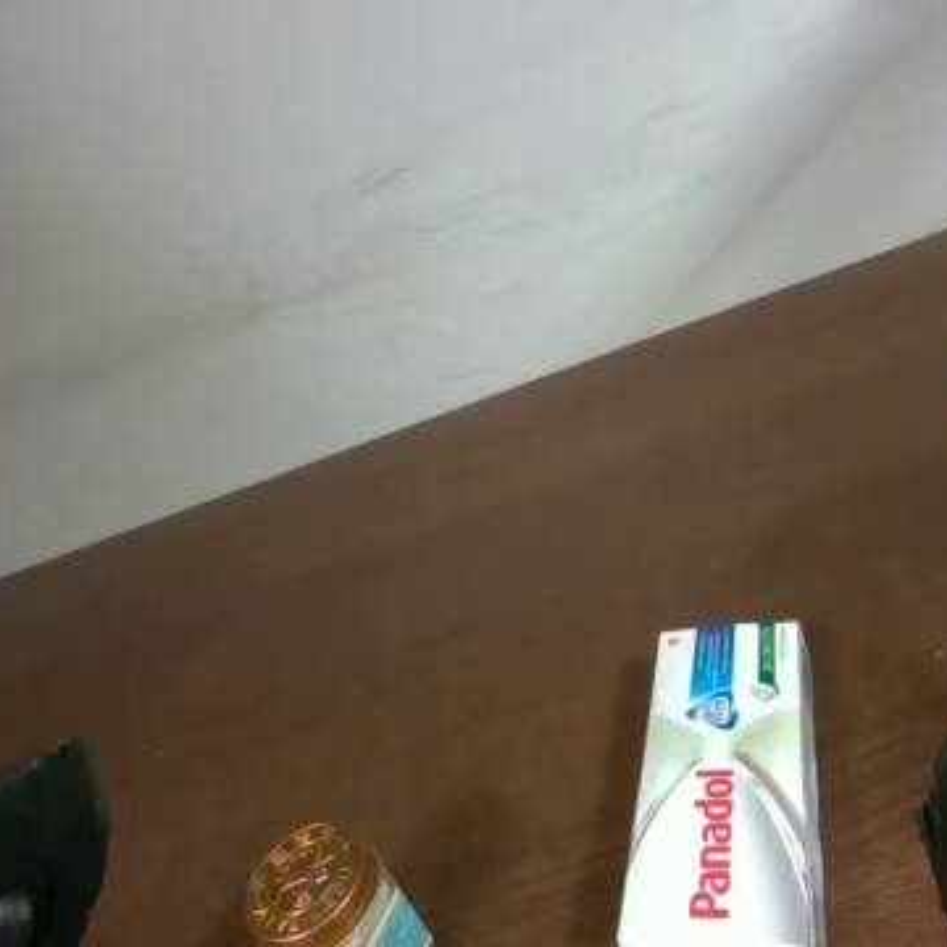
1. Which way, up or down in its own camera frame, should the end effector shift to point directly at the box at 722,864?
Down.
2. Does the container at 324,898 lie left or right of the jaws?
Left.
3. By how much, and which way, is the box at 722,864 off to the side of the gripper?
Right by 5.6 centimeters.
4. What advance is still needed to bring the fingertips level with the container at 324,898?
8.4 centimeters.
5. Along the approach axis only, how far from the fingertips to the box at 722,864?
9.3 centimeters.
